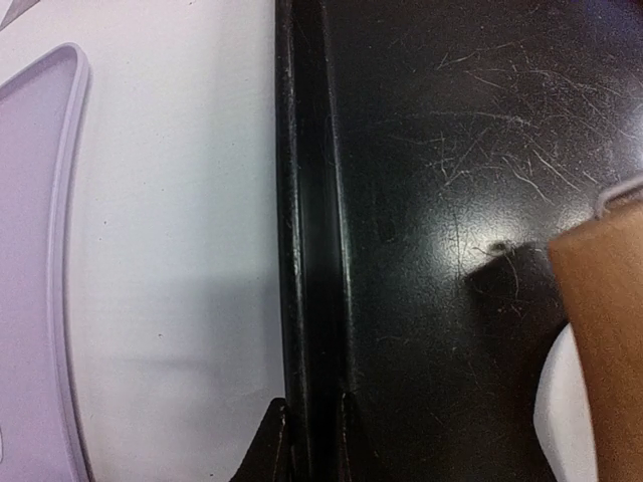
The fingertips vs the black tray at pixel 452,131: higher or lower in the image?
Lower

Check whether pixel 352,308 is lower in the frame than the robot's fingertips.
No

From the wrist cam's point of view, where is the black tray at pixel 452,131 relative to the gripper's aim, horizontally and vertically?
Right: 48 mm / up: 74 mm

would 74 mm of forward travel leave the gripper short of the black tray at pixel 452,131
No

